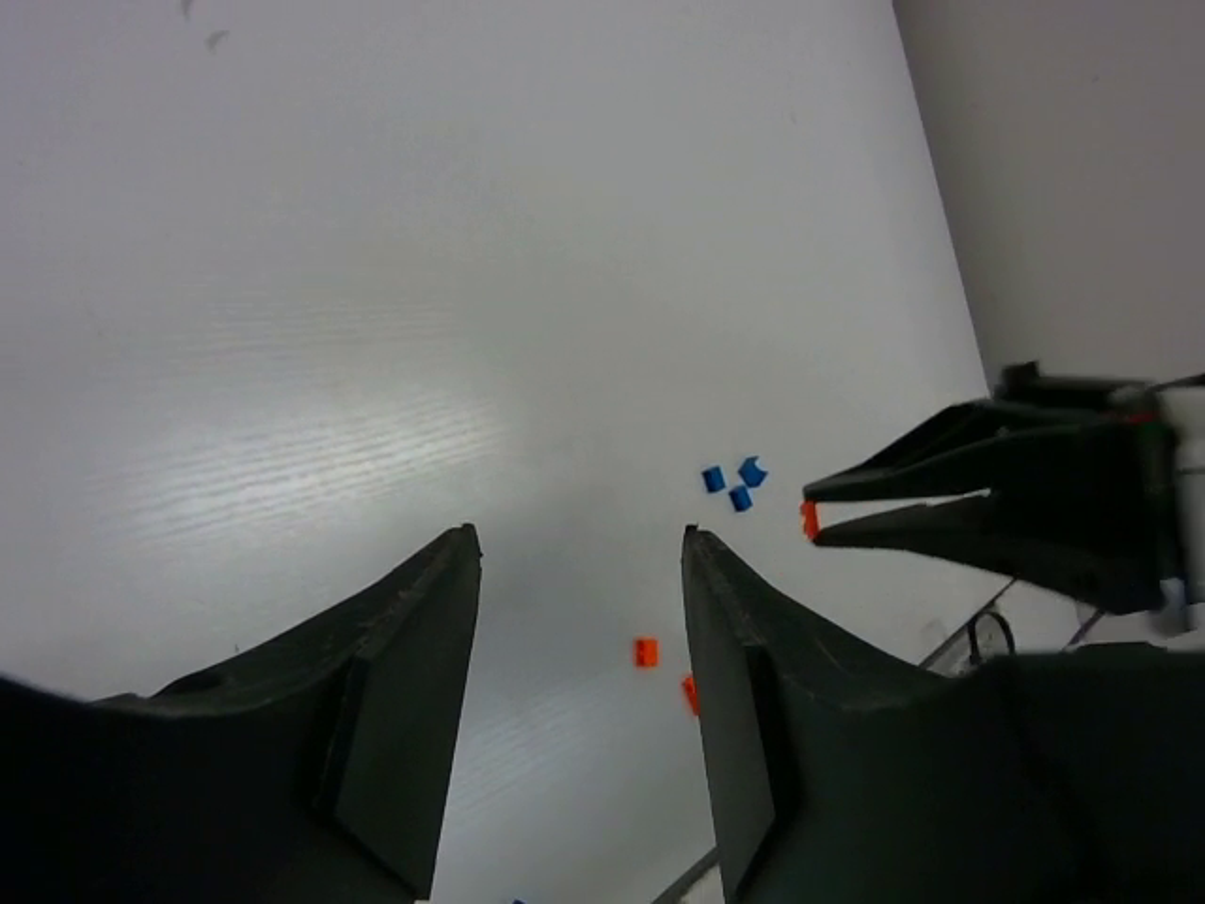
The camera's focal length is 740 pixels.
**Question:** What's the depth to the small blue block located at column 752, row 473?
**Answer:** 0.512 metres

